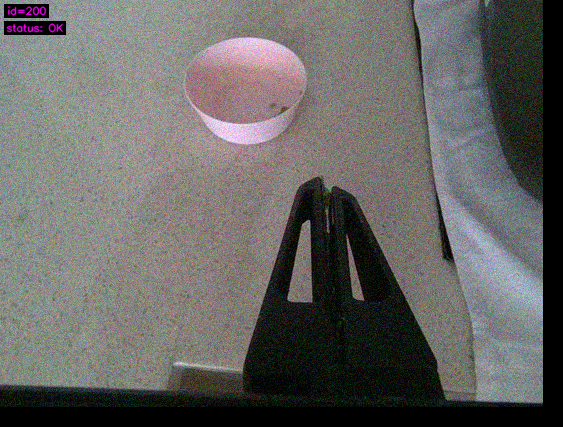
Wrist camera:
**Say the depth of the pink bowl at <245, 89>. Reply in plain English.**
I'd say 41.4 centimetres.

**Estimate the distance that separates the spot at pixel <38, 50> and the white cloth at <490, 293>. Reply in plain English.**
Estimated: 54.9 centimetres.

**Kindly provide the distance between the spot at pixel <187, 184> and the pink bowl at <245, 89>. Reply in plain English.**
My estimate is 13.4 centimetres.

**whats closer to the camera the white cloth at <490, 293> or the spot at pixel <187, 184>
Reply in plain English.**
That's the white cloth at <490, 293>.

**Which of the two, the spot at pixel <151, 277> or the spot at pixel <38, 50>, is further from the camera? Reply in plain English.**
The spot at pixel <38, 50> is more distant.

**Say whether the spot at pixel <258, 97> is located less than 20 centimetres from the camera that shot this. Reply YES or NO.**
NO

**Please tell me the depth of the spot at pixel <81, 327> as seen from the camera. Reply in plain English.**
29.1 centimetres.

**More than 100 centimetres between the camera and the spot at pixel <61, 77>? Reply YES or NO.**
NO

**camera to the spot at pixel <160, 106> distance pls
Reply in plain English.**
40.4 centimetres or so.

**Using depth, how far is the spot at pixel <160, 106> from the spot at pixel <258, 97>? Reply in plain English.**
10.7 centimetres or so.

